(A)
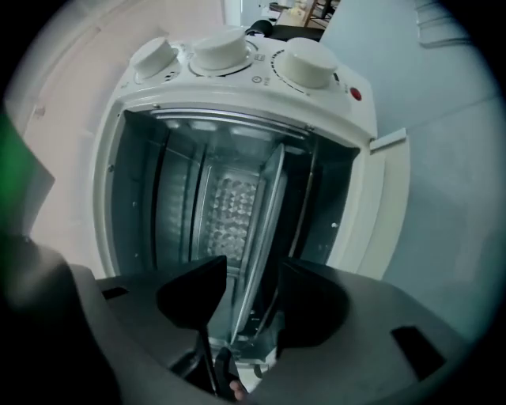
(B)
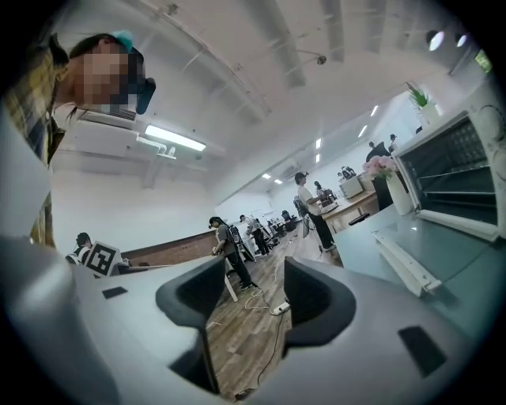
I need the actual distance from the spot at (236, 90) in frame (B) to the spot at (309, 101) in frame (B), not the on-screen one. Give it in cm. Around 178.0 cm, point to point.
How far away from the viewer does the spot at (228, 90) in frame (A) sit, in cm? It's about 5.9 cm away.
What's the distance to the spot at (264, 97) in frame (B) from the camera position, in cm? The camera is 222.0 cm from the spot at (264, 97) in frame (B).
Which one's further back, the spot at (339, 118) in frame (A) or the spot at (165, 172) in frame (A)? the spot at (165, 172) in frame (A)
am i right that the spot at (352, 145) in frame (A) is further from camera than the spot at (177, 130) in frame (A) no
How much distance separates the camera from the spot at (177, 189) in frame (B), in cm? Around 299.3 cm.
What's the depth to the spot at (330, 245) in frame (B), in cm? Around 187.8 cm.
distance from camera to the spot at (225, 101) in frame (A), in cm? It's roughly 6.3 cm from the lens.
